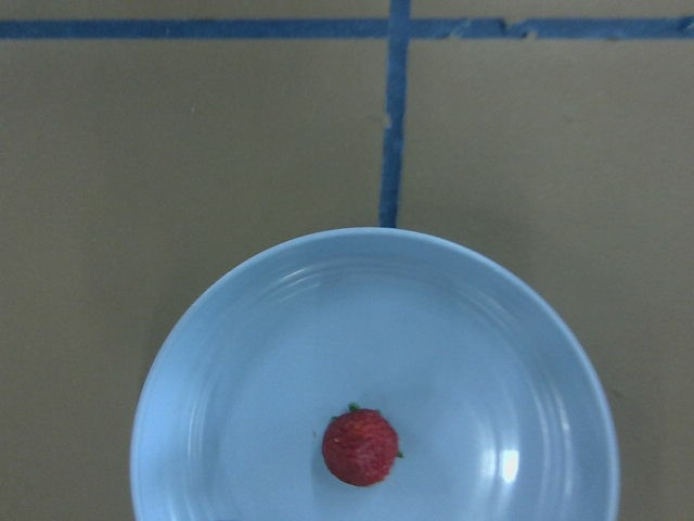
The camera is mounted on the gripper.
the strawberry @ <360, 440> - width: 3 centimeters
